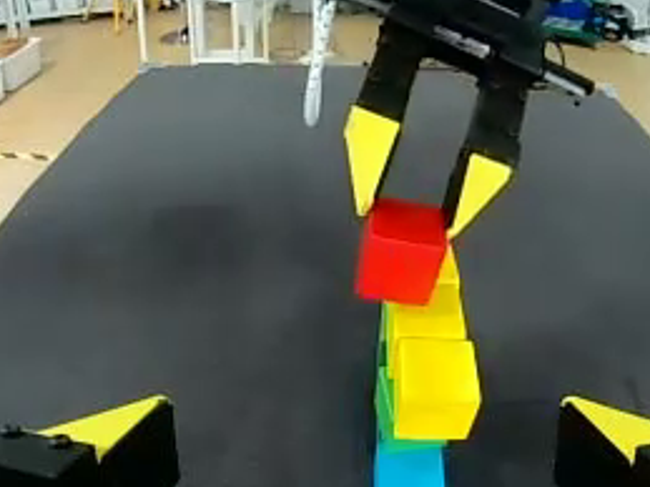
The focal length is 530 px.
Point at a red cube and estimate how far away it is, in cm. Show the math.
Position in the image: (405, 237)
Edge pixels: (394, 303), (410, 204)
Size in the image = √((410 − 394)² + (303 − 204)²) = 100 px
Actual size ≈ 4.1 cm
Distance from the camera = focal length × actual size / size in the image = 530 × 4.1 / 100 = 21.7 cm
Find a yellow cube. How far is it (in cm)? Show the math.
Position in the image: (432, 370)
Edge pixels: (395, 389), (478, 389)
Size in the image = 478 − 395 = 83 px
Actual size ≈ 3.1 cm
Distance from the camera = focal length × actual size / size in the image = 530 × 3.1 / 83 = 19.8 cm
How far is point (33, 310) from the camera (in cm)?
31.1
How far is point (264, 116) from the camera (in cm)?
56.8
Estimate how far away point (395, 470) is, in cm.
22.0
